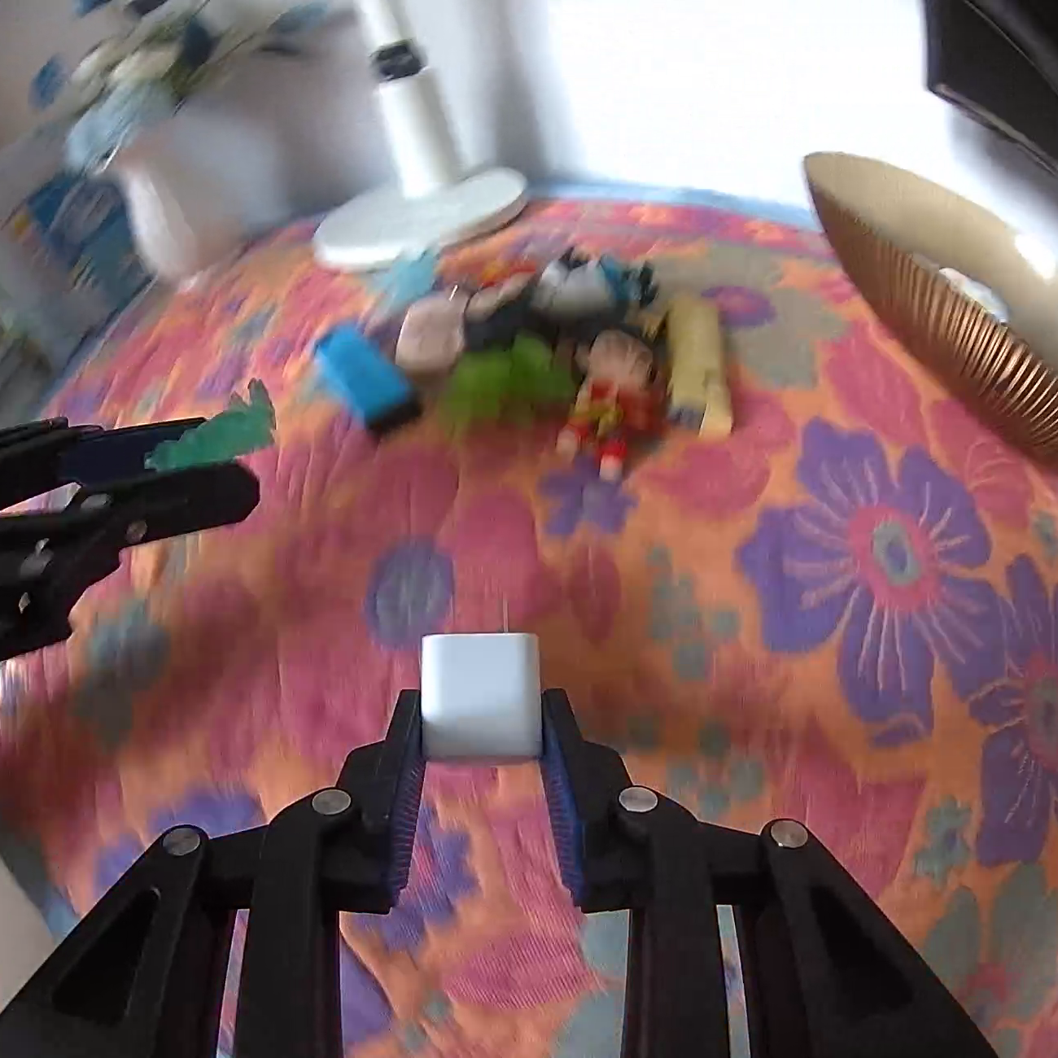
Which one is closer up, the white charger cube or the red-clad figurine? The white charger cube
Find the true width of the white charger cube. 2.5 cm
